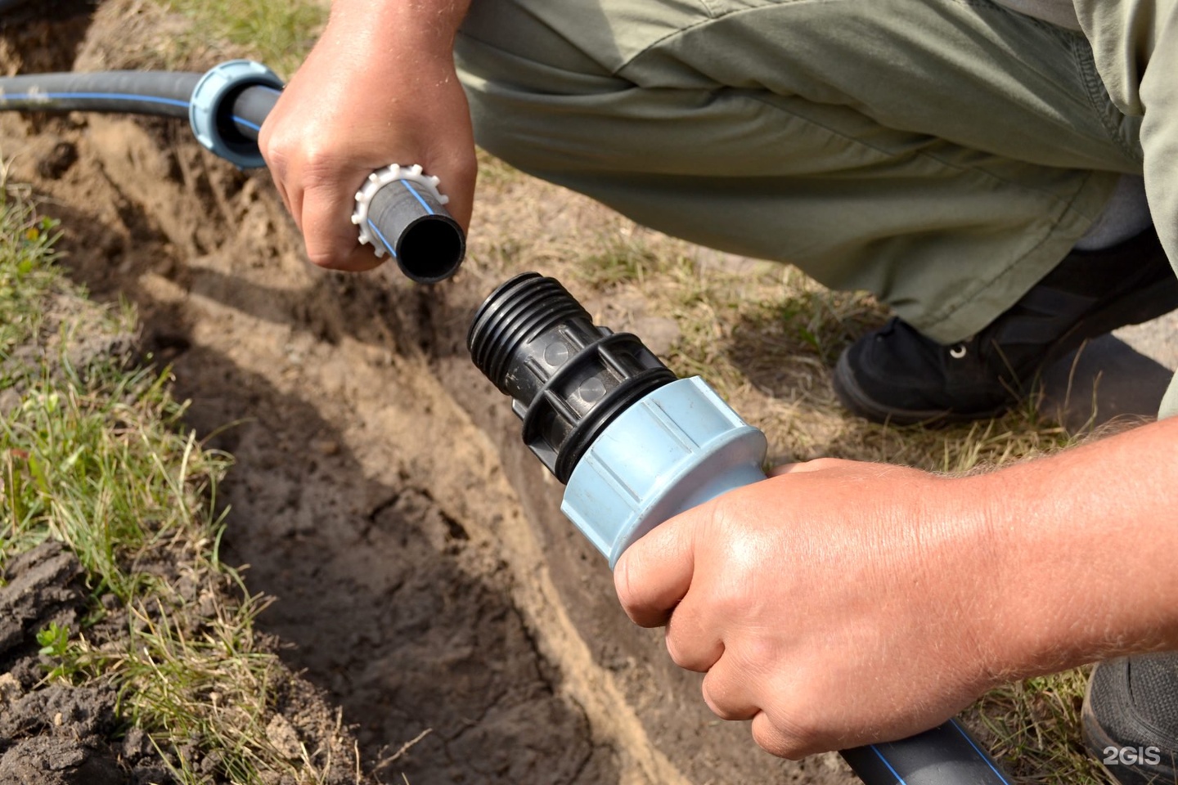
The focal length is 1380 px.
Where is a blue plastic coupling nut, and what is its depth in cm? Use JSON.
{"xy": [660, 464], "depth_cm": 45.4}
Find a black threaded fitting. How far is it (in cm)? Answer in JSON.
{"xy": [559, 367], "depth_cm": 48.1}
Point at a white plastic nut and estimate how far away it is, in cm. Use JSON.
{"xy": [379, 184], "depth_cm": 54.3}
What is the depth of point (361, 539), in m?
0.81
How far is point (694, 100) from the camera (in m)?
0.63
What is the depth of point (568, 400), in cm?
47.9
